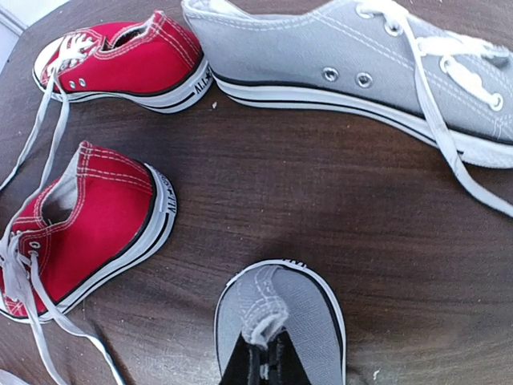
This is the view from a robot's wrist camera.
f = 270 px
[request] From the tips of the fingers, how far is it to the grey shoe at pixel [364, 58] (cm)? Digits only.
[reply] 12.9
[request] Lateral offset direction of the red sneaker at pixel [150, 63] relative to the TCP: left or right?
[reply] left
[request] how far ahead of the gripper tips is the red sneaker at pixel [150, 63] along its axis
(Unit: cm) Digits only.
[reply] 10.4
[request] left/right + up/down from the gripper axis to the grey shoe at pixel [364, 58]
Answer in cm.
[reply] 4.8 right, 10.0 up
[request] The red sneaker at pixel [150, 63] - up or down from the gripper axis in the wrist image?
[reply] up
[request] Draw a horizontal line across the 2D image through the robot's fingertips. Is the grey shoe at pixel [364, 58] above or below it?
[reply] above
